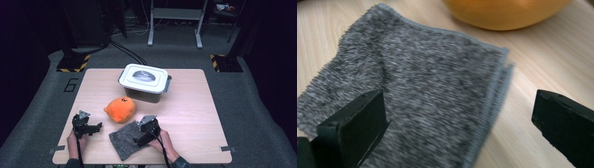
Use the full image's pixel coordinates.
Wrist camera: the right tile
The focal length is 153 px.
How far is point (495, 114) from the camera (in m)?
0.13
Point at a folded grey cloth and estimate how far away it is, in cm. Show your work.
Pixel: (416, 97)
Edge pixels: (323, 68), (490, 128)
Size in pixels = √((490 − 323)² + (128 − 68)²) = 177 px
Physical size ≈ 17.2 cm
Distance = focal length × physical size / size in pixels = 153 × 17.2 / 177 = 14.9 cm
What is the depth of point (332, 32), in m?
0.18
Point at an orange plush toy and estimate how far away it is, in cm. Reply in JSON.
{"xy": [507, 12], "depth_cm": 13.4}
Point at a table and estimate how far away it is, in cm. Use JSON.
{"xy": [541, 59], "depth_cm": 15.5}
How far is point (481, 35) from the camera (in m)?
0.17
